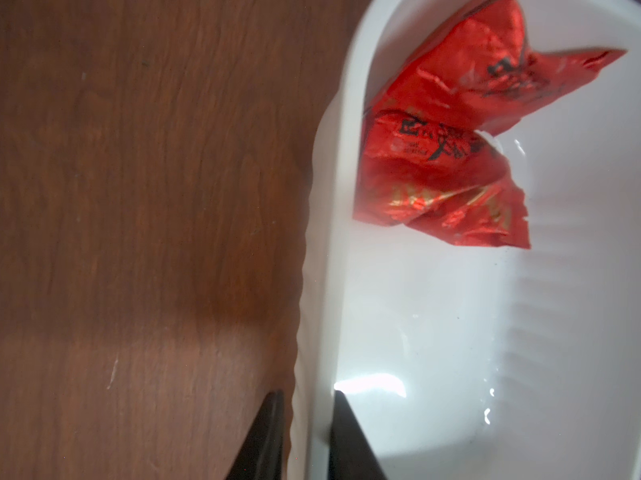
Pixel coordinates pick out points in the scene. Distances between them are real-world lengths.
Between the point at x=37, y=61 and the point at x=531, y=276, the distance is 26.0 cm.
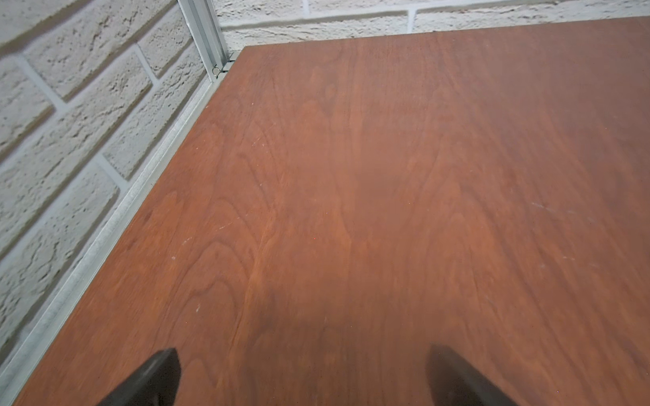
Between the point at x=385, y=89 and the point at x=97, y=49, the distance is 29.2 cm.
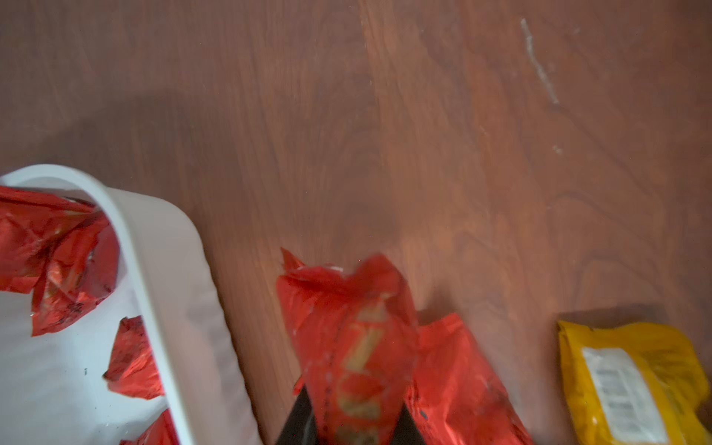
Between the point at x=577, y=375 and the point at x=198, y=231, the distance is 25.6 cm.
